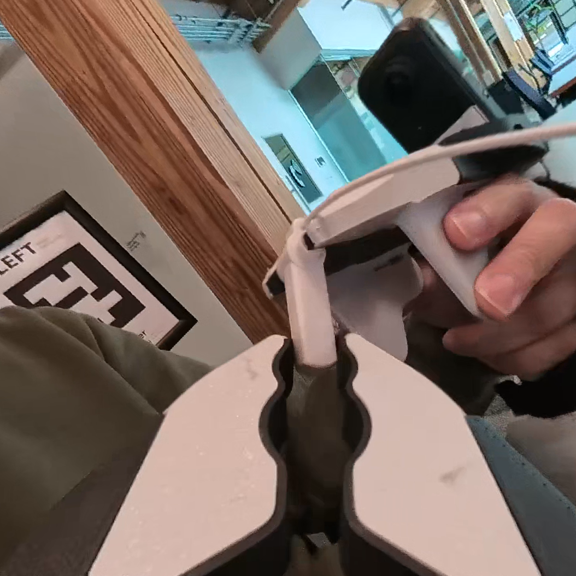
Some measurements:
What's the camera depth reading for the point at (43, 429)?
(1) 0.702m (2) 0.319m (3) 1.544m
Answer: (2)
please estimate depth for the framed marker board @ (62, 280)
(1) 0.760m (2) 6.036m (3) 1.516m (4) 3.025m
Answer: (1)
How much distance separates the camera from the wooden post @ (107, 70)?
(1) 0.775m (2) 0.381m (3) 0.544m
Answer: (1)
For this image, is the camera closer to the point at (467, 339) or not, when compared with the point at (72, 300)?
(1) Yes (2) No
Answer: (1)
